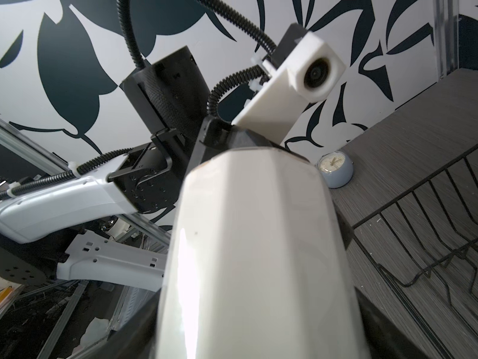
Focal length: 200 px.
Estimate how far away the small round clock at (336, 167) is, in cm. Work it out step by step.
Physical size ≈ 8.5 cm
Edges: (328, 153), (345, 183)
Apparent size = √((345 - 328)² + (183 - 153)²) = 34 px
Depth = focal length × physical size / apparent size = 200 × 8.5 / 34 = 50.0 cm
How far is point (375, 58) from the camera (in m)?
0.54
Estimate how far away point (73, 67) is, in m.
0.45
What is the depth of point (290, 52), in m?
0.14
